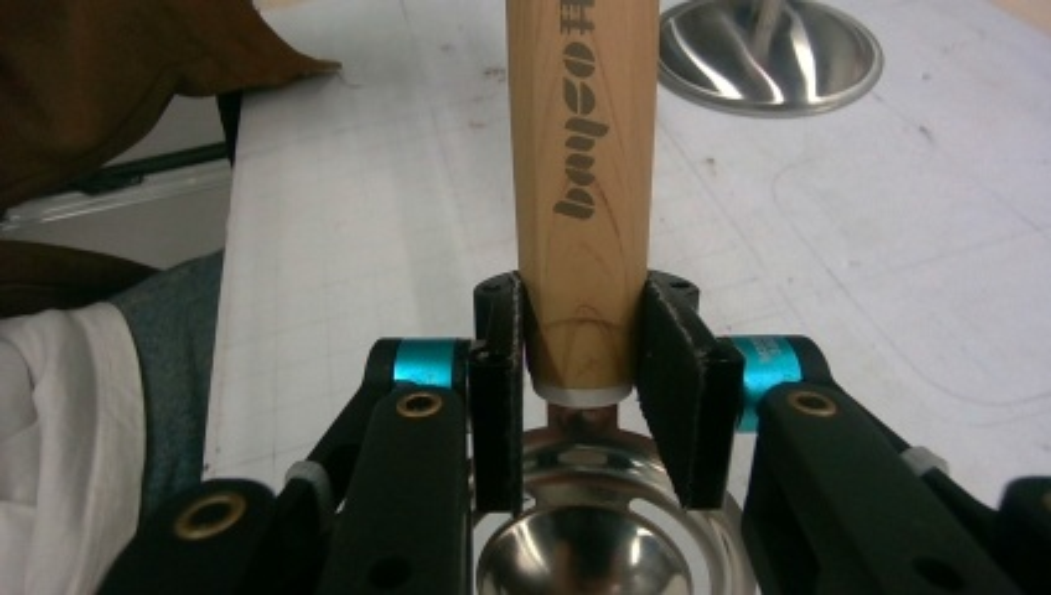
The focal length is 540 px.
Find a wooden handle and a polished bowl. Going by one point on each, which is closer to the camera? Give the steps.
Wooden handle: pixel (581, 43), depth ≈ 7.1 cm
Polished bowl: pixel (759, 55), depth ≈ 32.8 cm
Comparison: 7.1 < 32.8
Answer: wooden handle
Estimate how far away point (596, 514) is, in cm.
8.8
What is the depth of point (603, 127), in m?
0.073
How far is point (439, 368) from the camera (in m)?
0.069
